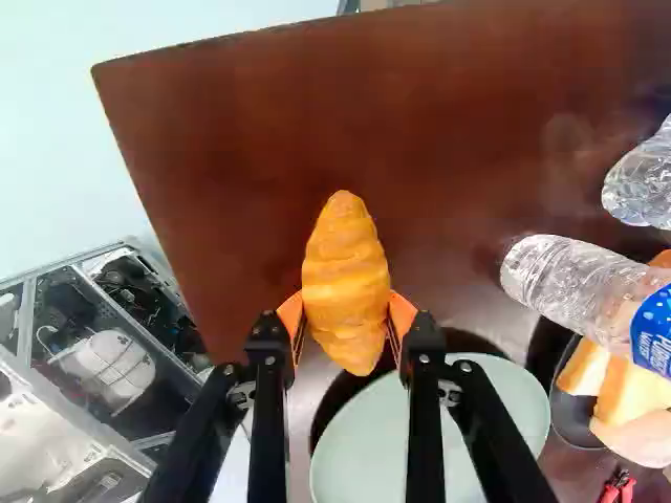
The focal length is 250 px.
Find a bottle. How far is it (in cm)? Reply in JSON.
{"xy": [609, 298], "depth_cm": 14.2}
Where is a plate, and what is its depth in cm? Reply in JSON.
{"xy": [358, 466], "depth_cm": 26.0}
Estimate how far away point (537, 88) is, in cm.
18.6
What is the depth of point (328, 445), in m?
0.237
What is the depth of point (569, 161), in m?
0.207
